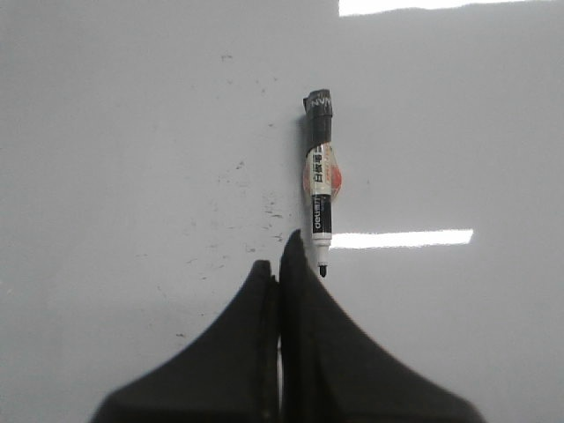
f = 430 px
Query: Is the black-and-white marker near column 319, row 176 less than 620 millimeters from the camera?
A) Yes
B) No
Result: A) Yes
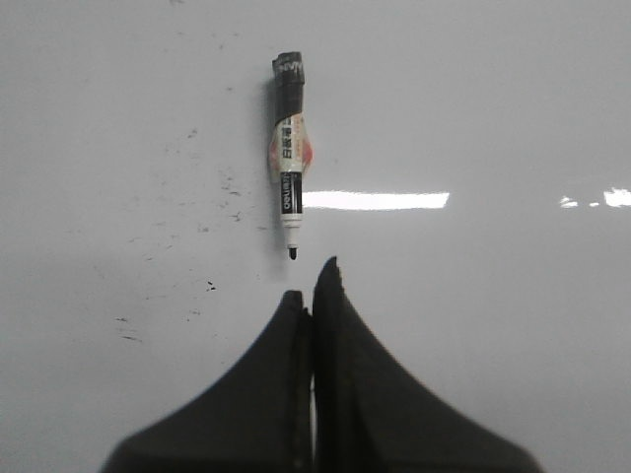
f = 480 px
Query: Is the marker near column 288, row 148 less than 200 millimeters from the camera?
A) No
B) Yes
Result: A) No
